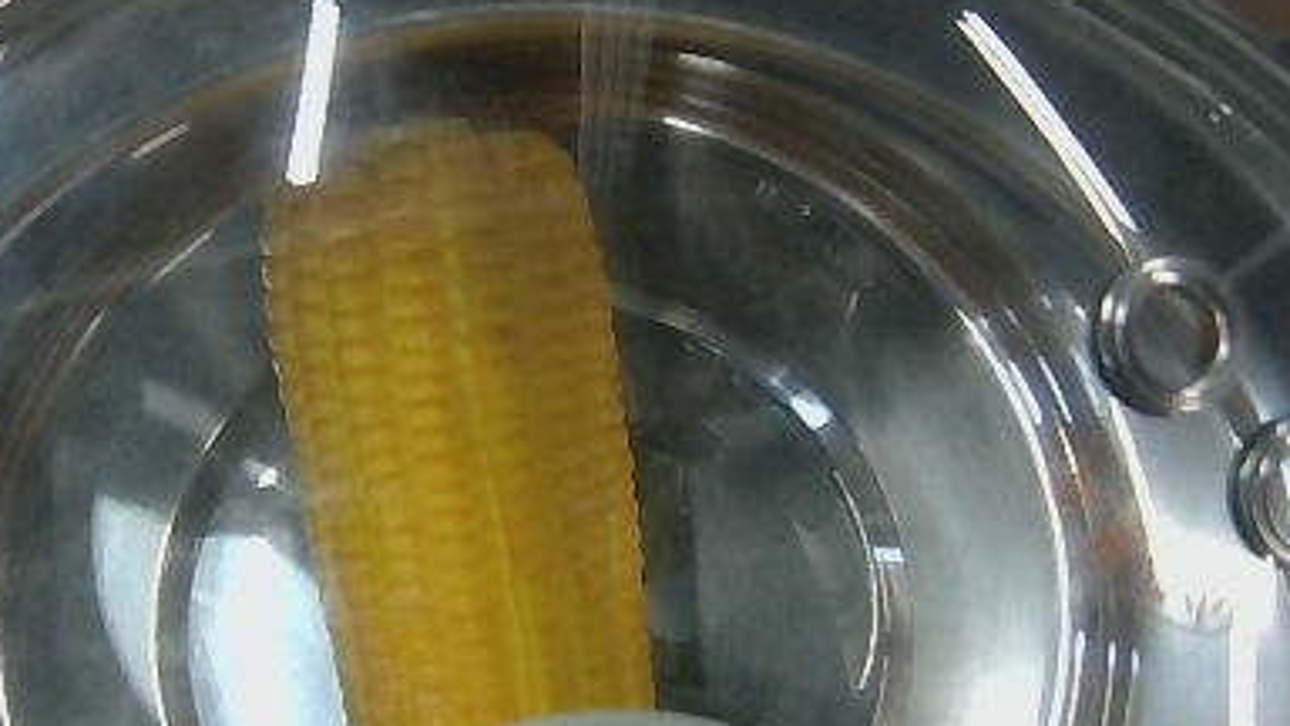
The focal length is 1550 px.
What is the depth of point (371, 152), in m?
0.212
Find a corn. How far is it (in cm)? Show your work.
Location: (431, 273)
Edges: (300, 476), (620, 414)
Apparent size = √((620 - 300)² + (476 - 414)²) = 326 px
True size ≈ 4.8 cm
Distance from the camera = focal length × true size / apparent size = 1550 × 4.8 / 326 = 22.8 cm
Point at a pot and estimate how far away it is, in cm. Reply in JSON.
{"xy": [1096, 441], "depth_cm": 22.9}
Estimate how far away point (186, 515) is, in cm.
25.7
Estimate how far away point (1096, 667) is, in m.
0.245
